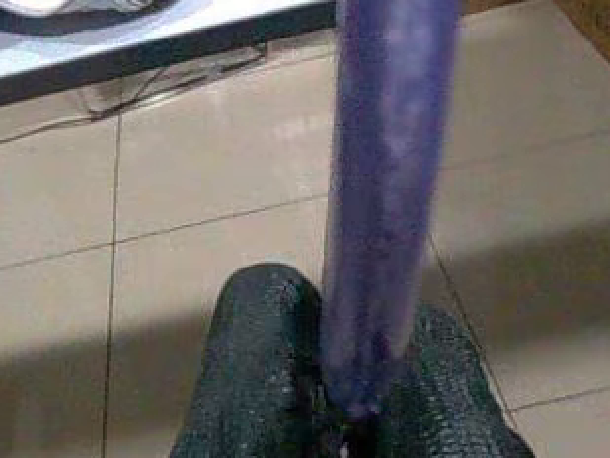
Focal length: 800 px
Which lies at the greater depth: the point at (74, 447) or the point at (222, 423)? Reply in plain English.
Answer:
The point at (74, 447) is further.
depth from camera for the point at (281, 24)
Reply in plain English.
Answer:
The depth is 41.1 centimeters.
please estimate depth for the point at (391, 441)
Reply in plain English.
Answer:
The camera is 6.6 centimeters from the point at (391, 441).
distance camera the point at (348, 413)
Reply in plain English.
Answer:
6.9 centimeters from the camera.
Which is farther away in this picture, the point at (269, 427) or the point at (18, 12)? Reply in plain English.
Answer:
The point at (18, 12) sits farther back.
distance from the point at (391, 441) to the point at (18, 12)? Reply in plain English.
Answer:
It comes to 40.8 centimeters.
